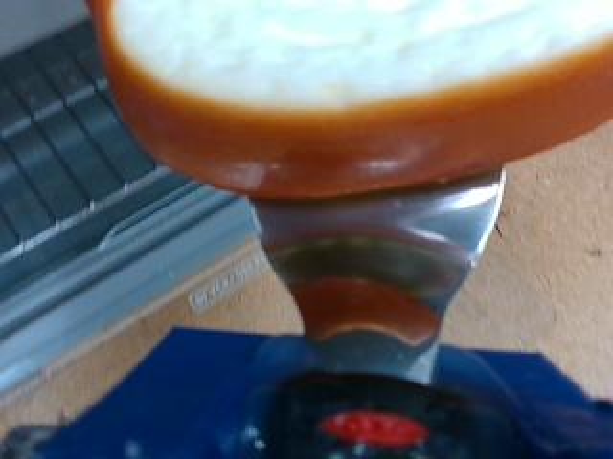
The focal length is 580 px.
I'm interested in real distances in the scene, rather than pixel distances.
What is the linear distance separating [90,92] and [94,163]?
0.137 ft

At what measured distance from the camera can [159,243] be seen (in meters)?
0.339

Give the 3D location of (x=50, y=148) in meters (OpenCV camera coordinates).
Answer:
(-0.133, -0.040, 0.294)

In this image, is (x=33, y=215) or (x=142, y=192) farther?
(x=142, y=192)

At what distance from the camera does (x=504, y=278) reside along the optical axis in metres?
0.424

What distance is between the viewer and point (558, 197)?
45.7cm

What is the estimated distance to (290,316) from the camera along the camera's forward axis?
1.322ft

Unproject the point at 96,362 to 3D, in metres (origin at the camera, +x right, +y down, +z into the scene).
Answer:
(-0.142, 0.087, 0.381)

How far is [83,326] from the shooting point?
324mm

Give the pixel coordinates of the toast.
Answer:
(345, 77)

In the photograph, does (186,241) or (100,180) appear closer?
(100,180)

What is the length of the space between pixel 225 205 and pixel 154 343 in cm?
11.1

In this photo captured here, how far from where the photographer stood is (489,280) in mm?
423

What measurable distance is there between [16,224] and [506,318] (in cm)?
31.1

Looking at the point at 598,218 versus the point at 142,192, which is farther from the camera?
the point at 598,218

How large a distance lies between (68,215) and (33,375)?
0.098m

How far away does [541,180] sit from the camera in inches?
18.25

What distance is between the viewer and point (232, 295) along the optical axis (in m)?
0.406
